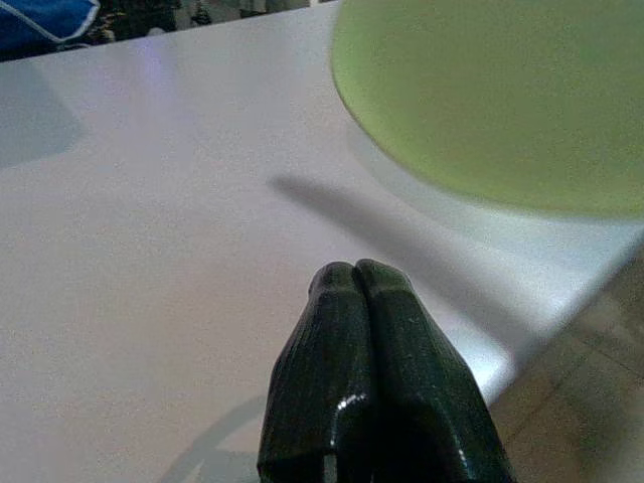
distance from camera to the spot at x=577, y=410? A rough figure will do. 32 inches
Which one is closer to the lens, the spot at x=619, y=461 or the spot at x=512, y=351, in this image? The spot at x=512, y=351
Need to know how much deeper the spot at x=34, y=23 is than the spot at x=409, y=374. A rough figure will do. 23 inches
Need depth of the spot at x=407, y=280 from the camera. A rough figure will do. 3 inches
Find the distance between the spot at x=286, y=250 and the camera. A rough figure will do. 7 inches
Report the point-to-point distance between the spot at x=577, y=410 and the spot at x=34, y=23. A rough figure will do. 47 inches
